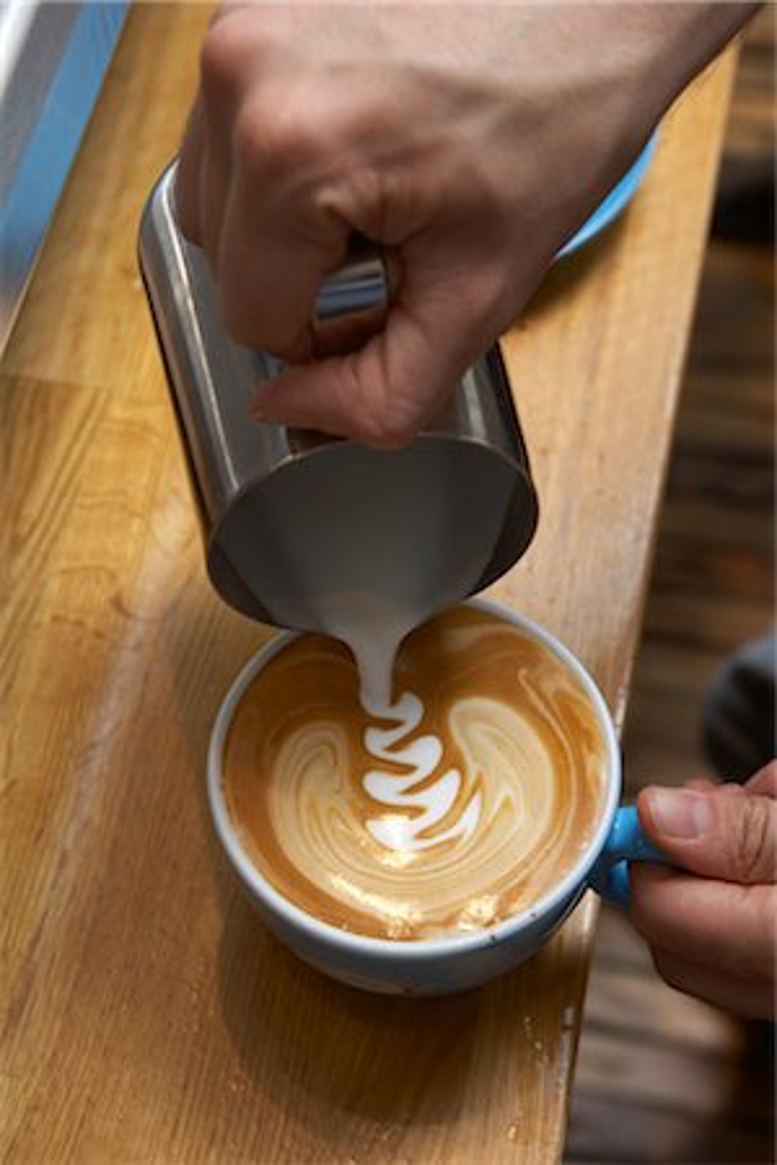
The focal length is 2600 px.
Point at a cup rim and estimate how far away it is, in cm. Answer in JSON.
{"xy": [410, 946], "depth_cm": 62.2}
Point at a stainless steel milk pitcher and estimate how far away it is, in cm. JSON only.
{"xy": [317, 482], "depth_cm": 66.8}
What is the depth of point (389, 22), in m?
0.59
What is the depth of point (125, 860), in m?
0.69
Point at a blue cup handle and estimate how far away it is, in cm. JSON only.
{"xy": [622, 855], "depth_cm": 65.0}
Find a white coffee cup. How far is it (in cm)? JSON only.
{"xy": [457, 948], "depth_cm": 62.1}
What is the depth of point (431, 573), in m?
0.70
